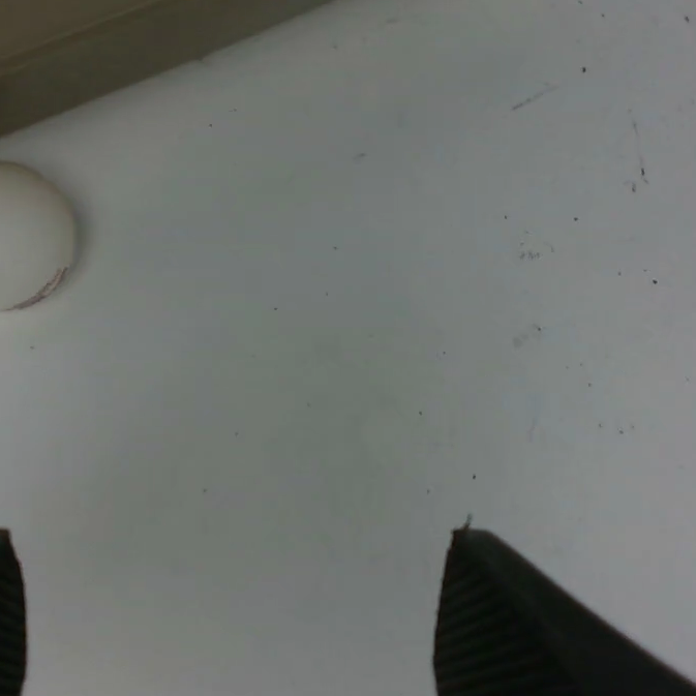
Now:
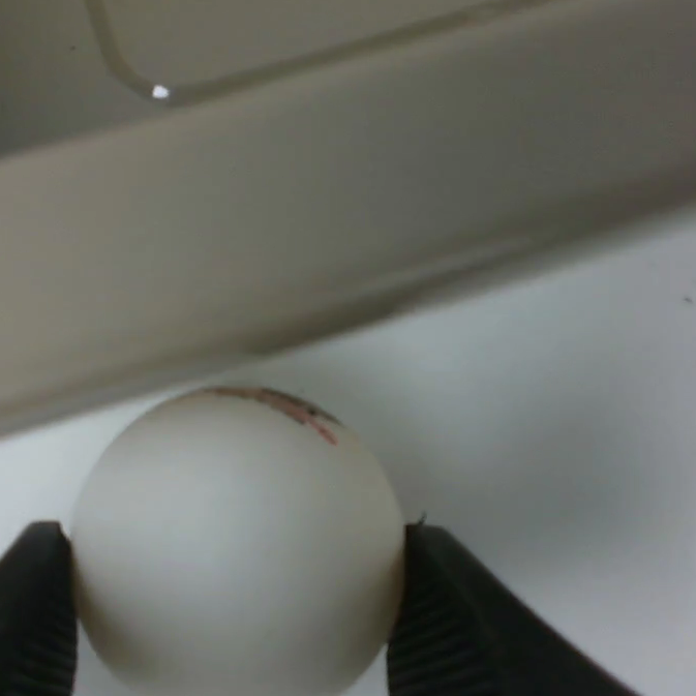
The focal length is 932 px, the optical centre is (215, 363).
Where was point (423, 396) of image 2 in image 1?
[68, 184]
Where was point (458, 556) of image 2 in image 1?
on the gripper
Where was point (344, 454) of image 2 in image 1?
[24, 177]
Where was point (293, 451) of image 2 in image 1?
[1, 175]
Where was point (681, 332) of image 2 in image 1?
[187, 140]
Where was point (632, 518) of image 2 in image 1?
[176, 225]
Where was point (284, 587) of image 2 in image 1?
[7, 223]
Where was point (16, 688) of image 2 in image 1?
on the gripper
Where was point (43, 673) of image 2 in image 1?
on the gripper
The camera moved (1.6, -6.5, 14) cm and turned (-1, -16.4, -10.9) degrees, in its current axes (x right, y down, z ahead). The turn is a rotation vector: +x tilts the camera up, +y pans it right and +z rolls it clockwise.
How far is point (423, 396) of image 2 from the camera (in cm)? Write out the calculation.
In image 1: (68, 184)
Lens distortion: small
With the camera's turn undone = (68, 184) rotated by (1, 16.4, 10.9) degrees = (373, 168)
Shift in y = 168 - 396 = -228 px
Pixels from centre = 168 - 363 = -195 px
Depth = (focal length × move down - pixels from centre × move ahead) / shift = (932 × (-6.5) - (-195) × 14) / (-228) = (-6058 - (-2730)) / (-228) = -3328 / (-228) = 14.6 cm
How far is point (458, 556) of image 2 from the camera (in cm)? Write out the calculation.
In image 1: it moves with the camera, so can't triangulate
Estimated depth ≈ 10.6 cm
